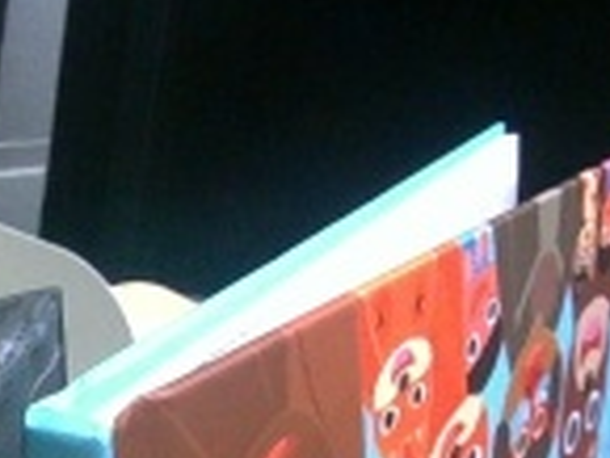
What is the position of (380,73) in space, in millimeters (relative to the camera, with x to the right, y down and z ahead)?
(109, -225, 1375)

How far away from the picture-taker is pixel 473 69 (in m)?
1.29

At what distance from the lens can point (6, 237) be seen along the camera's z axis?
33.0cm

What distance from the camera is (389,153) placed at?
1377mm

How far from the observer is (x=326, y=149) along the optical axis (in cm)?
144.3

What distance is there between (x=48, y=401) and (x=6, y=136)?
2656mm

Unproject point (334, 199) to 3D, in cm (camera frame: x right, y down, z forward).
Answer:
(4.4, -4.3, 144.2)

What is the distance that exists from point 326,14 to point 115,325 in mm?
1166

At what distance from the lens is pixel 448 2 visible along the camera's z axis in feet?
4.28

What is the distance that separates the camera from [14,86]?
8.377 feet

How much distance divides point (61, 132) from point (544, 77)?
78.1 cm

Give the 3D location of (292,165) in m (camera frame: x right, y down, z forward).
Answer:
(-0.022, -0.098, 1.486)

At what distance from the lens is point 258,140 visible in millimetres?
1522

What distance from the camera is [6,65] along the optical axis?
249.8 centimetres

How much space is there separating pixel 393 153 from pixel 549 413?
3.867 feet

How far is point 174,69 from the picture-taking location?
1474 mm
